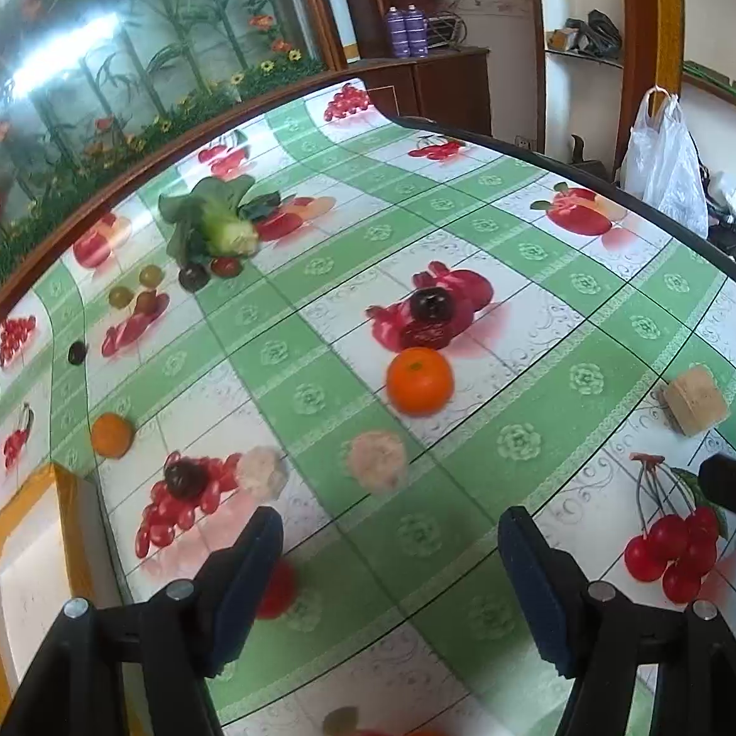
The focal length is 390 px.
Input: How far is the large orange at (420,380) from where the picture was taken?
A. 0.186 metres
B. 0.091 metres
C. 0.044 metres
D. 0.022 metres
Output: A
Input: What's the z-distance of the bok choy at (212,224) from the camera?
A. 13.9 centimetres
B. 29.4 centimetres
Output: B
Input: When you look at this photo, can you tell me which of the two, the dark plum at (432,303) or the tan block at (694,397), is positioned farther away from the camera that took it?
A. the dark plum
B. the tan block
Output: A
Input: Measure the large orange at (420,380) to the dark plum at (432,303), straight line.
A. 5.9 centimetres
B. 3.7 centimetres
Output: A
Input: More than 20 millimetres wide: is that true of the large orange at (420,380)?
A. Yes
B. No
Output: A
